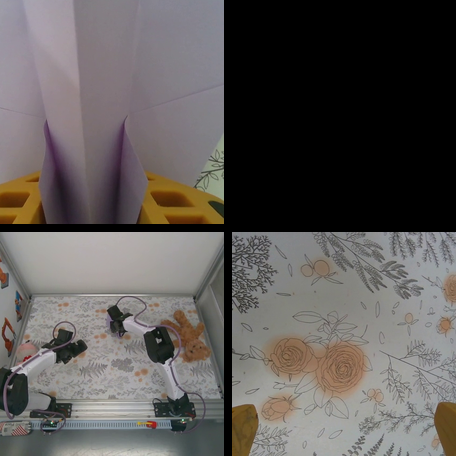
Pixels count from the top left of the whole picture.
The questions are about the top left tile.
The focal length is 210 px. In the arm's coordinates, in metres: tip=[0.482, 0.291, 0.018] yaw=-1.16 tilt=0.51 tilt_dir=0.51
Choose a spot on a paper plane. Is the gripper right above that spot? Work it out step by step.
Paper plane: at (93, 66)
Going straight down, the gripper lands at: (89, 178)
Offset right in the picture ≈ 0.003 m
Offset up in the picture ≈ 0.047 m
Picture right, in the arm's axes = (cos(yaw), sin(yaw)) = (cos(-1.16), sin(-1.16)) = (0.399, -0.917)
Picture up, in the arm's axes = (-sin(yaw), cos(yaw)) = (0.917, 0.399)
Move = offset right * picture right + offset up * picture up = 0.003 * (0.399, -0.917) + 0.047 * (0.917, 0.399) = (0.044, 0.016) m
Goal = tip + move = (0.482, 0.291) + (0.044, 0.016) = (0.526, 0.307) m
Length of the move = sqrt(0.044^2 + 0.016^2) = 0.047 m
Lined up (within 0.02 m)? 0.047 >= 0.02, so no
